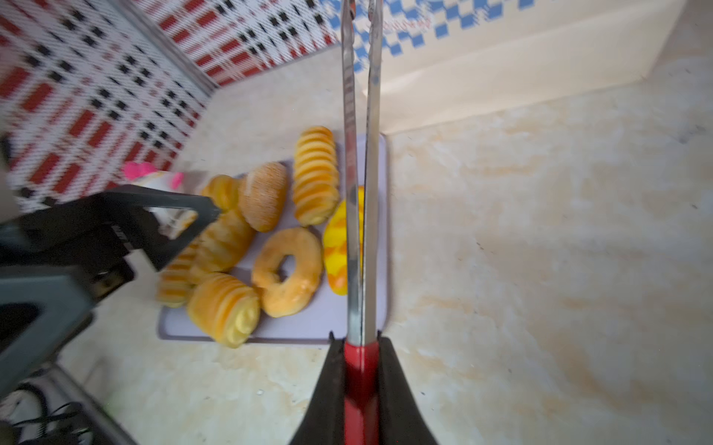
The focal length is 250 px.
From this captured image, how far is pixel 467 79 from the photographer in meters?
0.273

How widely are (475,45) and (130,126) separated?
0.807 metres

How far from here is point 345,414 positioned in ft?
0.228

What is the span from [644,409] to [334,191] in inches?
12.45

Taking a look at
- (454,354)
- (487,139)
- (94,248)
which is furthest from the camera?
(487,139)

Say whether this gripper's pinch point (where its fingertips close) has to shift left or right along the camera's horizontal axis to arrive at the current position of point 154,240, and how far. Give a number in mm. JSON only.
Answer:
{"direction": "left", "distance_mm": 159}

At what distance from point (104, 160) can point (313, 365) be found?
27.93 inches

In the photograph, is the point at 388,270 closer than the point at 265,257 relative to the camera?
Yes

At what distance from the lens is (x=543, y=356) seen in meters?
0.192

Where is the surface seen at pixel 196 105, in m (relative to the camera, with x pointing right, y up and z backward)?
(-0.515, 0.327, -0.777)

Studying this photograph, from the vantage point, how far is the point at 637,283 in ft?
0.612

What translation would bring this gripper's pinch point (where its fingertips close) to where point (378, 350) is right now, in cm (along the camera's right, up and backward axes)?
(0.7, 1.1, 1.5)

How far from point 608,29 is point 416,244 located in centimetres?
24.4

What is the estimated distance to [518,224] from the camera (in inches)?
9.41

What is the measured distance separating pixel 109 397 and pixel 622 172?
0.702 m

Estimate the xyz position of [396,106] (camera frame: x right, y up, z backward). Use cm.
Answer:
(4.6, 13.3, -32.1)

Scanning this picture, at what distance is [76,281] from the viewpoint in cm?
9.2

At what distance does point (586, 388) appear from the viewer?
175mm

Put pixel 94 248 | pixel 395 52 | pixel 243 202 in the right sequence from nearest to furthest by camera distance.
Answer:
pixel 94 248
pixel 395 52
pixel 243 202

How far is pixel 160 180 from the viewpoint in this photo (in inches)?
19.29

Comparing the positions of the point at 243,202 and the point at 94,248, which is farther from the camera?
the point at 243,202

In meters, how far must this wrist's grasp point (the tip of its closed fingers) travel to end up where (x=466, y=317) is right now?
0.166

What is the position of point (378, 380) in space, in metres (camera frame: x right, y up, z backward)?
(0.005, -0.046, -0.076)

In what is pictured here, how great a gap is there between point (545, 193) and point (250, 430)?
1.243ft

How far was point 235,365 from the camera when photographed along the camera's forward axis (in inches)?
12.18

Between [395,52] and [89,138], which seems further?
[89,138]

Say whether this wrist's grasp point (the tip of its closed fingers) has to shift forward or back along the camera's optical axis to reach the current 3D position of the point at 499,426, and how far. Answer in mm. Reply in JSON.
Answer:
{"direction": "forward", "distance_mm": 92}
